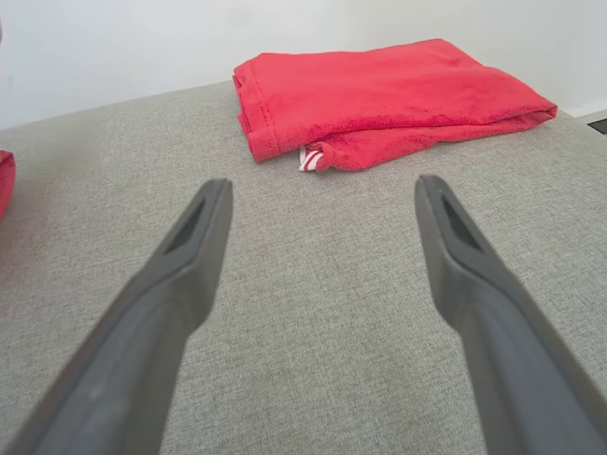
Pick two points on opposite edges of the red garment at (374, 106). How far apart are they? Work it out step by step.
True size ≈ 21.3 cm
Edge pixels: (239, 117), (535, 93)
Size in the image = √((535 - 239)² + (117 - 93)²) = 297 px
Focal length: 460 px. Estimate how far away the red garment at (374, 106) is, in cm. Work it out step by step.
Depth = focal length × true size / size in the image = 460 × 21.3 / 297 = 33.0 cm
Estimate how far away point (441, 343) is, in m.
0.195
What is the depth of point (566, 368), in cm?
6.5
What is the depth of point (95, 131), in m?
0.367
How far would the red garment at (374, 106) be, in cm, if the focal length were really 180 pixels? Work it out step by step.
Depth = focal length × true size / size in the image = 180 × 21.3 / 297 = 12.9 cm
